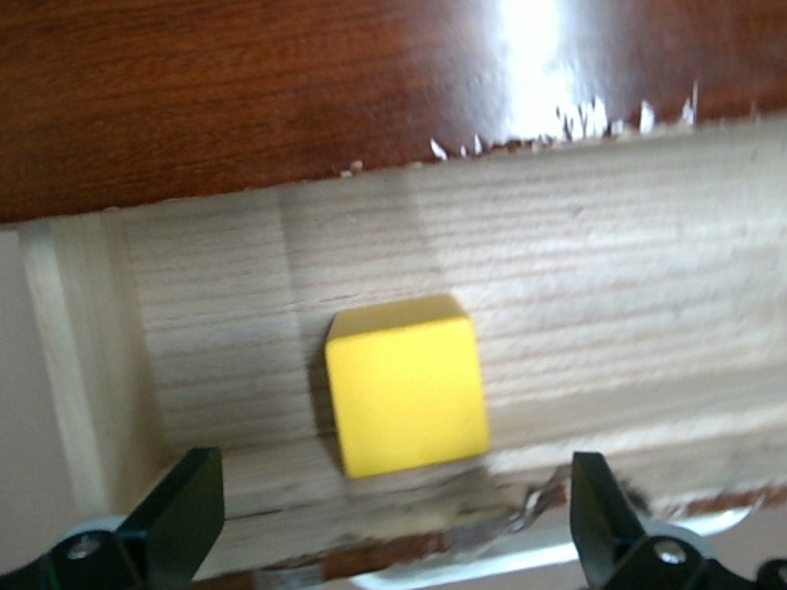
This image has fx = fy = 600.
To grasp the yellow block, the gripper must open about 5.1 centimeters.
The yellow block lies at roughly 19.9 centimeters from the camera.
